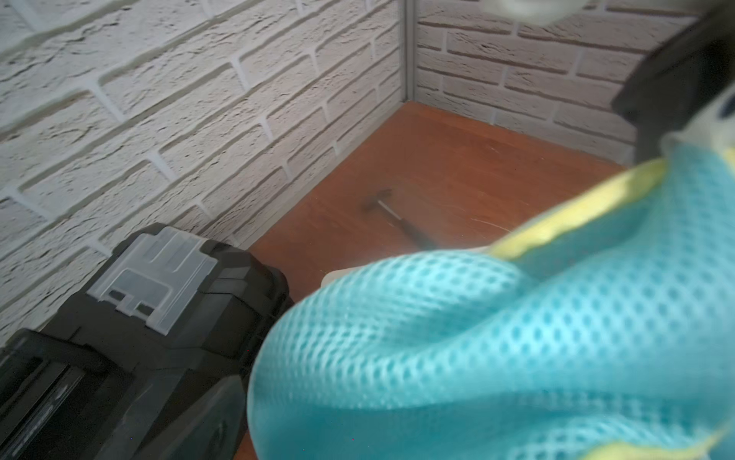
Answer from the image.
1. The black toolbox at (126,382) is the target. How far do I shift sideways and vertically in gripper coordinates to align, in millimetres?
221 millimeters to the left, 134 millimeters down
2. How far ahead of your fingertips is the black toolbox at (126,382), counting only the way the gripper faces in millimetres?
96 millimeters
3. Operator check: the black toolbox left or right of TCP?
Left
